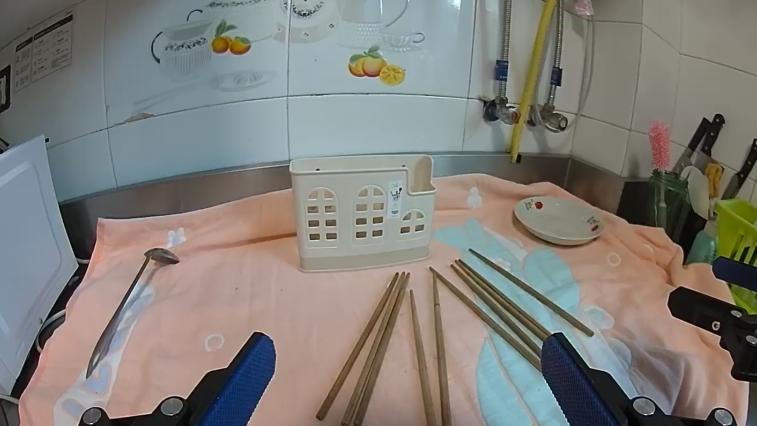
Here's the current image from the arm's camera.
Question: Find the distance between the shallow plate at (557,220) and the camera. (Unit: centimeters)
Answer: roughly 62.3 centimeters

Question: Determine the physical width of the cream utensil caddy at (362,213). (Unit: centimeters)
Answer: roughly 18.4 centimeters

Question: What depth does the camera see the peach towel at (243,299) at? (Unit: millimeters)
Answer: roughly 370 millimeters

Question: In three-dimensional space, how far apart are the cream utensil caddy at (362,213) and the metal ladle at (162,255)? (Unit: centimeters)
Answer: roughly 30.6 centimeters

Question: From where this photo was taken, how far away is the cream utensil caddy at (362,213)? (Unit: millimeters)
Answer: roughly 415 millimeters

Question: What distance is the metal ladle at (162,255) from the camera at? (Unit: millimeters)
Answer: roughly 382 millimeters

